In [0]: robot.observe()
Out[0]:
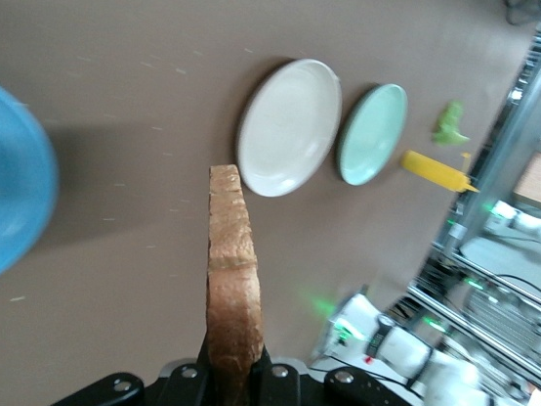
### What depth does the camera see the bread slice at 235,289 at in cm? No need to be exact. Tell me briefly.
The camera is 12 centimetres from the bread slice at 235,289.

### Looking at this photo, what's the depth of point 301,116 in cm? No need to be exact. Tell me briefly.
56 centimetres.

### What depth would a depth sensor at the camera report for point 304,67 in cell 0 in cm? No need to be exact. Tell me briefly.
Looks like 50 centimetres.

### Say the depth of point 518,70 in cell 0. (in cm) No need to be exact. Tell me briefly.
About 136 centimetres.

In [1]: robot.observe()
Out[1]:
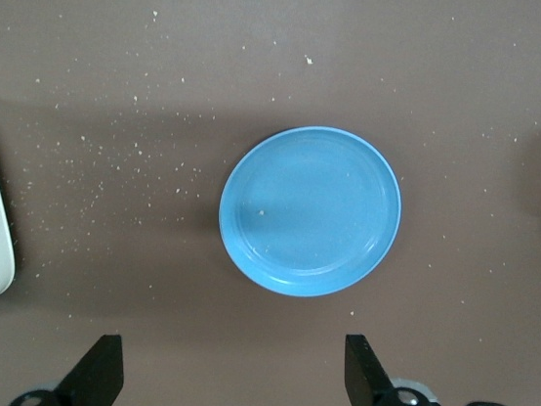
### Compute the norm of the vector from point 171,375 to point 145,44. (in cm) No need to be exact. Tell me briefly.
About 41 centimetres apart.

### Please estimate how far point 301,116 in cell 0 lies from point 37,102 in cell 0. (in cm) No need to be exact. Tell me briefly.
roughly 35 centimetres

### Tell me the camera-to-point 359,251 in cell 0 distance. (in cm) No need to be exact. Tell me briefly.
Roughly 103 centimetres from the viewpoint.

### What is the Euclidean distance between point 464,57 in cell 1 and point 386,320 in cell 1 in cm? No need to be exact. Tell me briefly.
Around 33 centimetres.

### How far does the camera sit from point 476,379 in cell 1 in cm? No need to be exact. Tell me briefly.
About 55 centimetres from the camera.

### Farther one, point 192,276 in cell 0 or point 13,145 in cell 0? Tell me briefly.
Point 192,276 in cell 0, I'd say.

